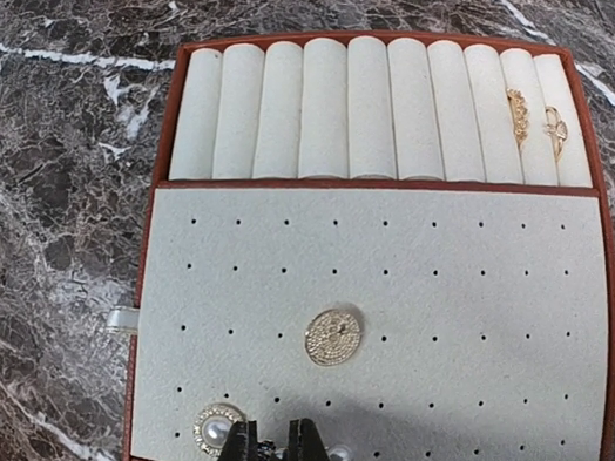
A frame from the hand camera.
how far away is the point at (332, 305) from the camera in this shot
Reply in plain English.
Roughly 11.1 centimetres.
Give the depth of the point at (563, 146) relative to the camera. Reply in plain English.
The camera is 11.9 centimetres from the point at (563, 146).
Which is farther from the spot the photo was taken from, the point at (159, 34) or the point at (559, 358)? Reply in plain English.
The point at (159, 34) is farther.
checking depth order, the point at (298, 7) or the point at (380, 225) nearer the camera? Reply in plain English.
The point at (380, 225), I think.
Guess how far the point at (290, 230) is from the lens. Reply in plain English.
I'd say 11.7 centimetres.
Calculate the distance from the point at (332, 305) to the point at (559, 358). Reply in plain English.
It comes to 7.1 centimetres.
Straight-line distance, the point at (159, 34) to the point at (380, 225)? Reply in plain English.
Around 14.8 centimetres, point to point.
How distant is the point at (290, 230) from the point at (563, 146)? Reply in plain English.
My estimate is 9.9 centimetres.
